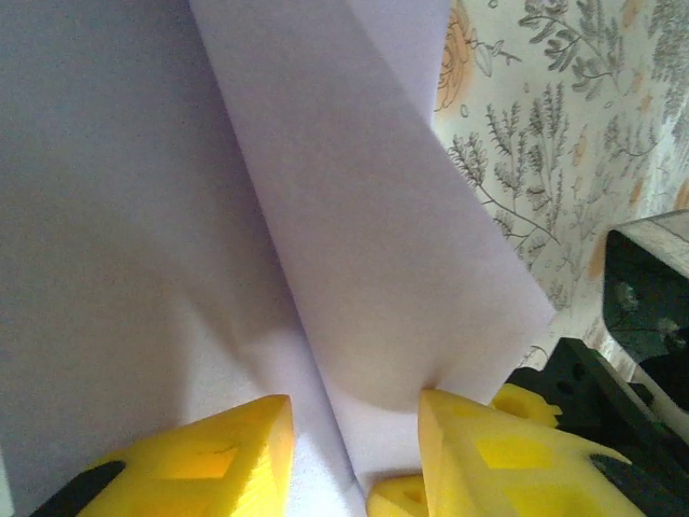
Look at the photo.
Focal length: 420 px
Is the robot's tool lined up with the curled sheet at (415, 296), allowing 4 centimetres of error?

yes

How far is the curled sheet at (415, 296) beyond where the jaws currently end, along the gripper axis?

0.8 centimetres

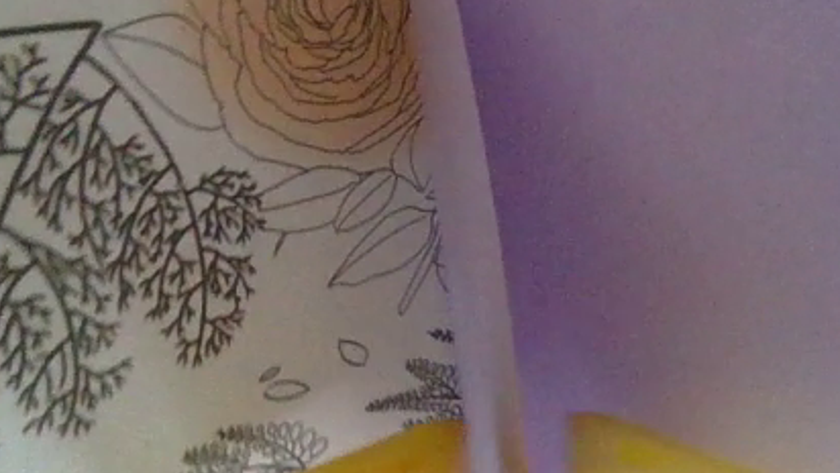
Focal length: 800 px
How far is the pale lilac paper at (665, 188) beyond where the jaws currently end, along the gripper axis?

1.9 centimetres

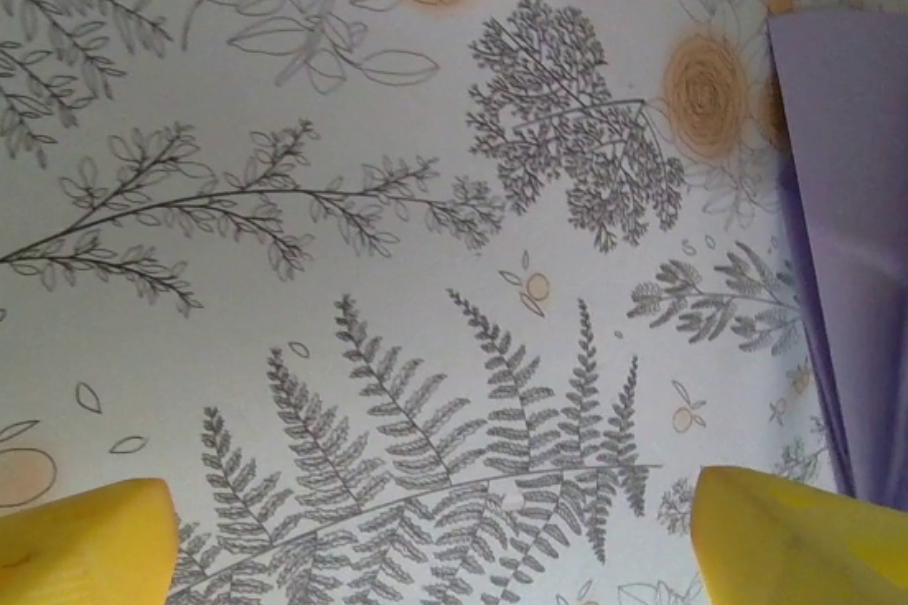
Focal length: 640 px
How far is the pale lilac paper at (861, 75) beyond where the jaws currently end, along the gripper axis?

17.3 centimetres

